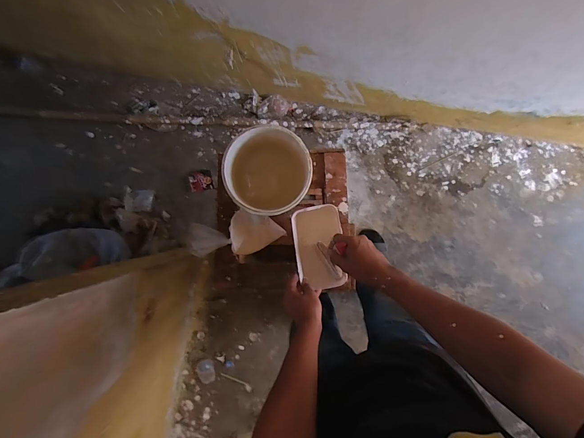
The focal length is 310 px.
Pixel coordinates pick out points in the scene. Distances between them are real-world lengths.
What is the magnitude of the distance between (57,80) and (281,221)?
4.338 ft

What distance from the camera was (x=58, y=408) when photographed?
63.9cm

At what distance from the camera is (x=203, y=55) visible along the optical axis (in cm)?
112.3

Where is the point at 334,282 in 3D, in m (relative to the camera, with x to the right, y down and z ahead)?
(0.098, 0.147, 0.730)

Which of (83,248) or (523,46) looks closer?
(523,46)

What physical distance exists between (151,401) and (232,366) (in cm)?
33.7

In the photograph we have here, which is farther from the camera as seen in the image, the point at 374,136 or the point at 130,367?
the point at 374,136

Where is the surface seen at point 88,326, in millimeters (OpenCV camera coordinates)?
(-438, 229, 684)

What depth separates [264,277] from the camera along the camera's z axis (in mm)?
849

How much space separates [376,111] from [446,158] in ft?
1.211

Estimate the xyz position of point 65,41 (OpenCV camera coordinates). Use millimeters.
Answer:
(-860, -676, 1158)

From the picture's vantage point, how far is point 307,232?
0.795 meters

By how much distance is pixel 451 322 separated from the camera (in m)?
0.418

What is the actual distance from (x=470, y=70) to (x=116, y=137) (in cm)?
138.9

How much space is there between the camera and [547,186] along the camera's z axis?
130.1 centimetres

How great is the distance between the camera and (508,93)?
3.217 feet

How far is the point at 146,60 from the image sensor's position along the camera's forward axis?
4.100 feet

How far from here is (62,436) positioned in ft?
2.159

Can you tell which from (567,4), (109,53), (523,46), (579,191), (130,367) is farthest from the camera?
(579,191)

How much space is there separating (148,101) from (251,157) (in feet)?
3.002

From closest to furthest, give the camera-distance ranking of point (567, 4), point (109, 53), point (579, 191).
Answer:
point (567, 4) < point (109, 53) < point (579, 191)

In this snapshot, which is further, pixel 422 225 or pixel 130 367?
pixel 422 225

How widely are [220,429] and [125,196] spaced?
3.501ft
